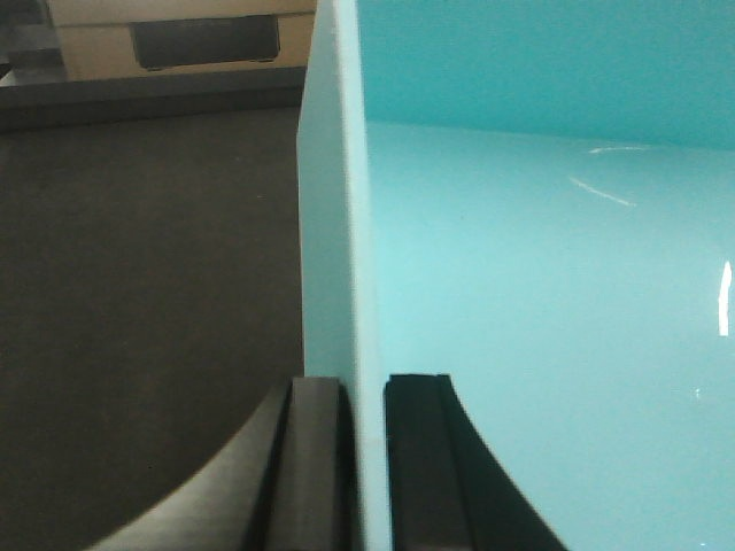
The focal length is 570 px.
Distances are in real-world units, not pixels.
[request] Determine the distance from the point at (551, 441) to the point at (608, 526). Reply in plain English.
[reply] That's roughly 3.0 centimetres.
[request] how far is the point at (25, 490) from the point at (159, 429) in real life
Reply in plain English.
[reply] ~11.1 centimetres
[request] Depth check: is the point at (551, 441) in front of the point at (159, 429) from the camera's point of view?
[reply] yep
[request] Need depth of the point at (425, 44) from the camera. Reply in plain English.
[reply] The camera is 21.8 centimetres from the point at (425, 44).
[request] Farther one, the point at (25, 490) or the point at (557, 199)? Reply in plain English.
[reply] The point at (25, 490), it's more distant.
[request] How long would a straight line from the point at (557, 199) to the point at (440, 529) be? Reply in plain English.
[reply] Roughly 19.3 centimetres.
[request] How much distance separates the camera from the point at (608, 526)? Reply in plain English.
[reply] Around 18.6 centimetres.
